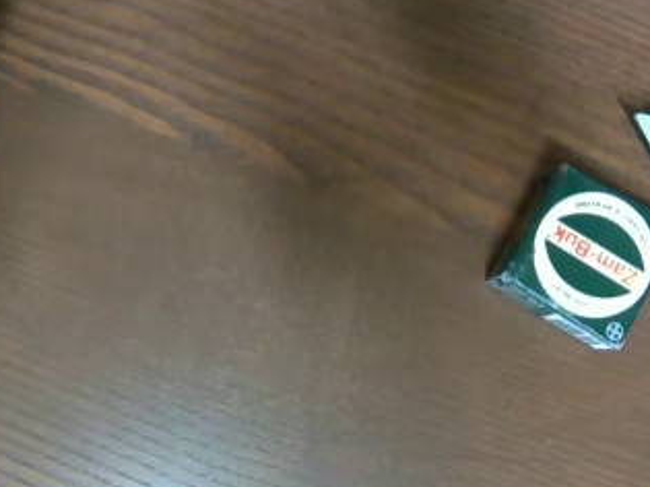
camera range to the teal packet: 29.6 cm.
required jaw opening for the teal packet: 6.1 cm.
